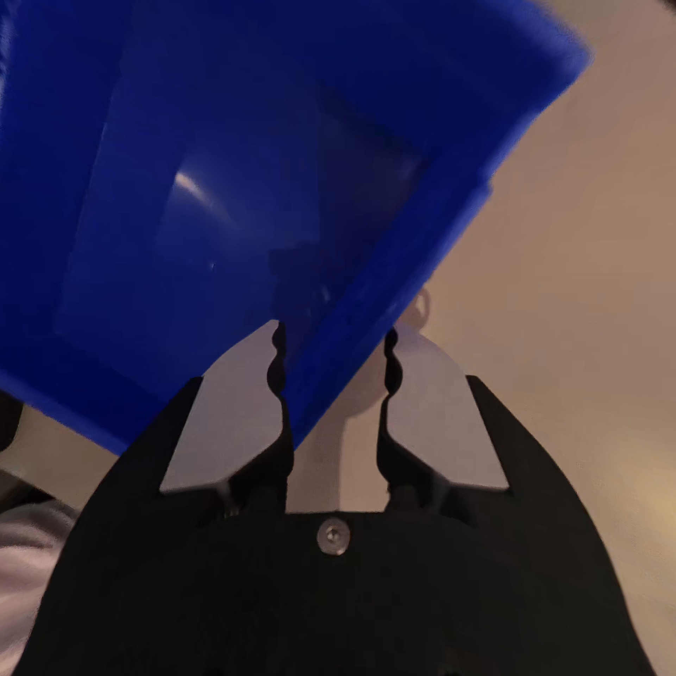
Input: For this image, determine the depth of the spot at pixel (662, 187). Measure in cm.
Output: 15.8 centimetres
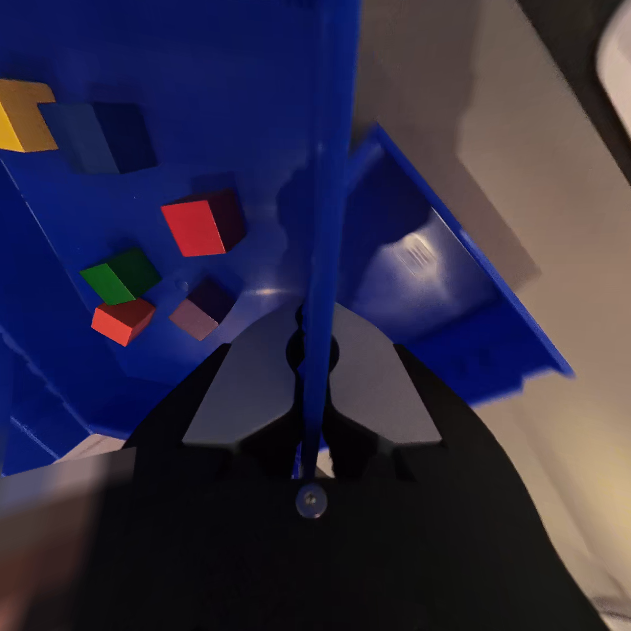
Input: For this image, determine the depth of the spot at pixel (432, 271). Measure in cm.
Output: 27.9 centimetres
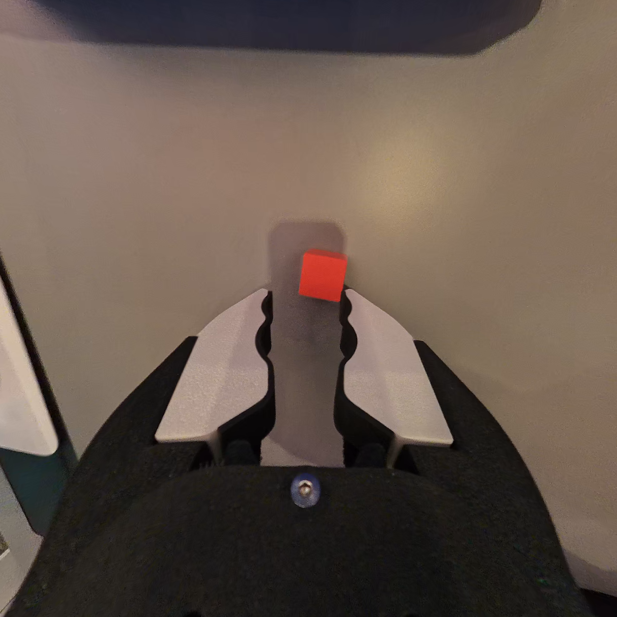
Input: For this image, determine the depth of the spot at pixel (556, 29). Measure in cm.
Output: 11.9 centimetres
